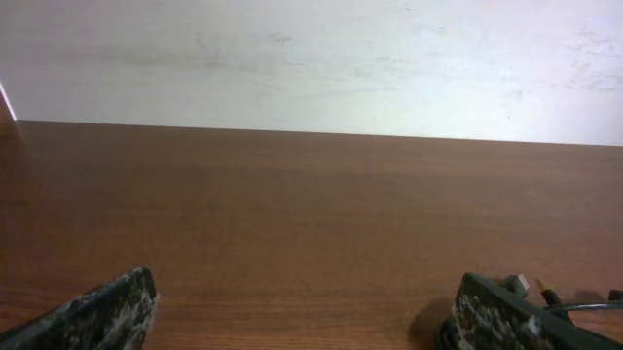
**Question:** how far between the point at (583, 303) and the point at (283, 123)
[centimetres]
**Answer:** Approximately 49.9 centimeters.

**Question:** Please compare the point at (264, 45) and the point at (33, 214) and say which is nearer to the camera.
**Answer:** Going with the point at (33, 214).

**Question:** Check if the point at (38, 308) is closer to camera than the point at (283, 123). (Y/N)
**Answer:** Y

**Question:** Range to the point at (21, 250)? [centimetres]
**Answer:** It's about 32.4 centimeters away.

